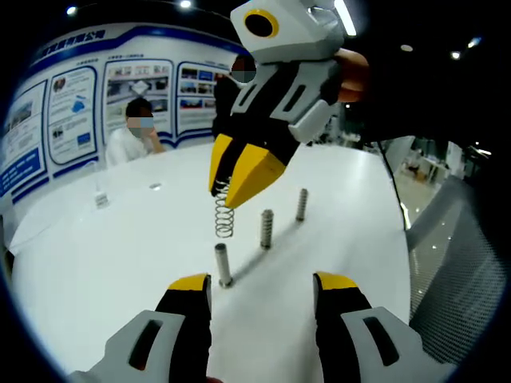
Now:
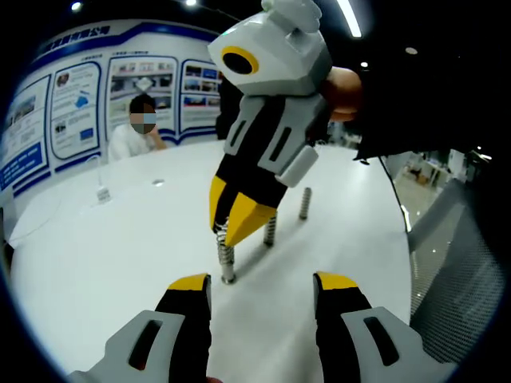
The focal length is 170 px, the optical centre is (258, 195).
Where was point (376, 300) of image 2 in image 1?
[376, 300]
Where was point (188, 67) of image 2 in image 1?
[183, 69]
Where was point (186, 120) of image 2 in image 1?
[183, 122]
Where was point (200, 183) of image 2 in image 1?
[198, 186]
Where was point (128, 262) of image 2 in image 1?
[128, 267]
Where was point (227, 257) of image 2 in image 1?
[224, 260]
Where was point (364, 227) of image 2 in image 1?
[363, 225]
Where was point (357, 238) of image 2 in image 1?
[356, 237]
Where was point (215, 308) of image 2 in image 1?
[215, 309]
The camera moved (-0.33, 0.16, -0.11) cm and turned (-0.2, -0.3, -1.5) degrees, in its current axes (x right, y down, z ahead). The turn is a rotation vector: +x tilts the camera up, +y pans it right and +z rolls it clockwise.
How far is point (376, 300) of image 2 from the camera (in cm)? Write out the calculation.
In image 1: (376, 300)
Lens distortion: too large to triangulate
Depth ~ 13.4 cm
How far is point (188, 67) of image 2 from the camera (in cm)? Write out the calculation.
In image 1: (183, 69)
Lens distortion: too large to triangulate
Depth ~ 162.6 cm
